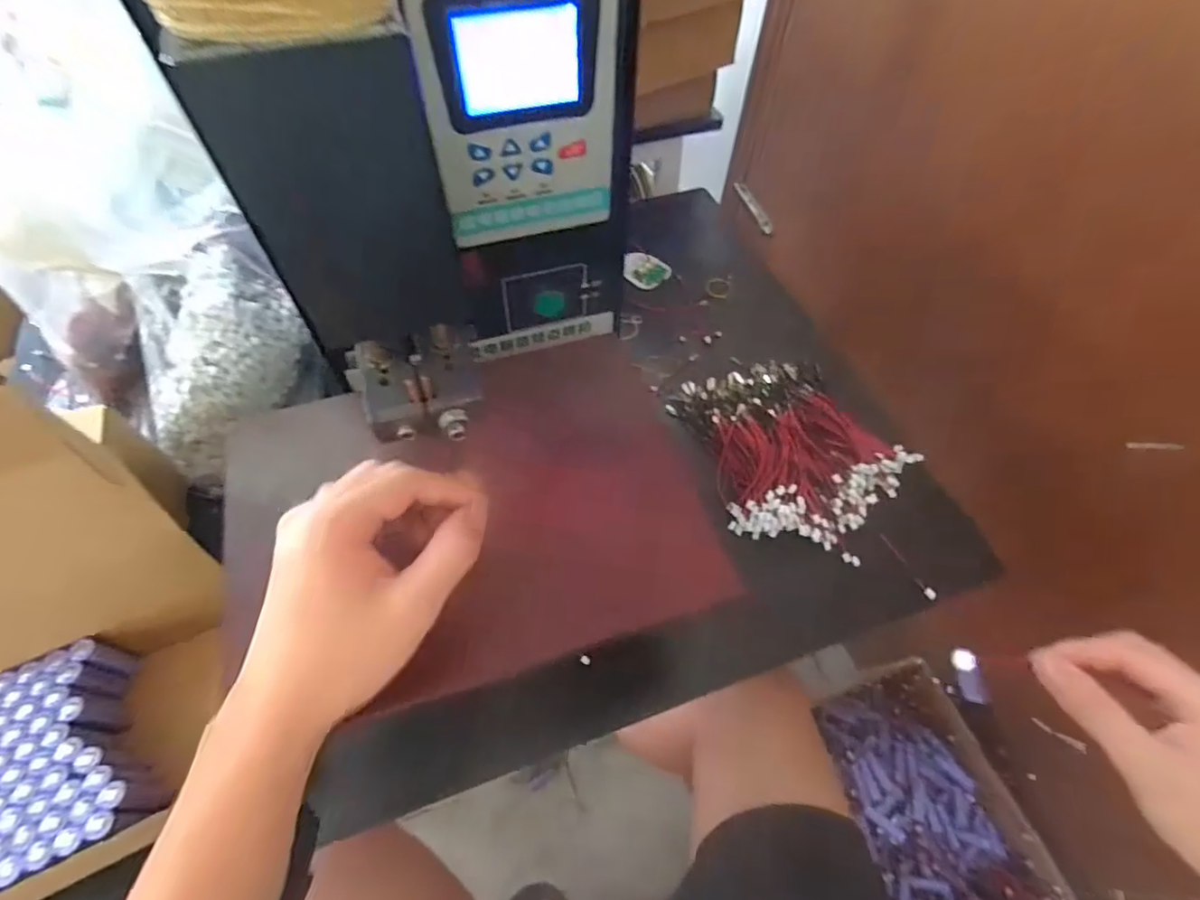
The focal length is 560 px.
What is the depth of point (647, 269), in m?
0.645
